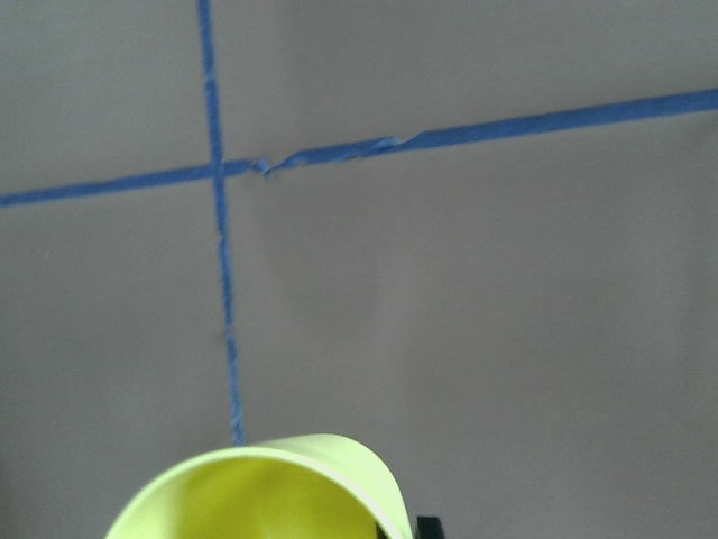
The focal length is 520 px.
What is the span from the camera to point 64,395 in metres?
0.416

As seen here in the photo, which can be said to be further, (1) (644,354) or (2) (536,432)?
(2) (536,432)

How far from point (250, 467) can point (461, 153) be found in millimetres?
199

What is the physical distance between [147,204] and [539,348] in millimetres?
281

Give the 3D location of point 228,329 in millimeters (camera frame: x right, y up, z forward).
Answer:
(-91, -43, 359)

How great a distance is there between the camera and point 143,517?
16.6cm

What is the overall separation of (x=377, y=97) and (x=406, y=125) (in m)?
0.025

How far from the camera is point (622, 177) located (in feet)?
0.885

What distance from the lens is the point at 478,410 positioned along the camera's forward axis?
0.305 m

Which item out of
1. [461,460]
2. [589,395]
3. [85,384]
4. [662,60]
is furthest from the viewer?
[85,384]

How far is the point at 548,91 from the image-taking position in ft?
0.913

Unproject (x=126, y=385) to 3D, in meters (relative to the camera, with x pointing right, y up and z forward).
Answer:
(-0.178, -0.090, 0.394)

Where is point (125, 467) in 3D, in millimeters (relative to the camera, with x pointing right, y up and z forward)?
(-182, -155, 401)

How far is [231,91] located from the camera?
1.124 feet

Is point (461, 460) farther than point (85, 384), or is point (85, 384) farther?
point (85, 384)

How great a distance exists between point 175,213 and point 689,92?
1.040ft

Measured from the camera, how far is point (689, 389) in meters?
0.267

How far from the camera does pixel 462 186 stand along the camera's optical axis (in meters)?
0.298

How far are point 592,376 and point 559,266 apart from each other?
0.205 feet

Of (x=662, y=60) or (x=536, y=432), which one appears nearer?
(x=662, y=60)

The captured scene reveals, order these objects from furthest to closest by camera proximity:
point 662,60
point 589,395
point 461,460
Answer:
1. point 461,460
2. point 589,395
3. point 662,60

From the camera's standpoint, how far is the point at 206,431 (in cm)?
37.2

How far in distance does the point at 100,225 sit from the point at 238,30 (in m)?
0.176
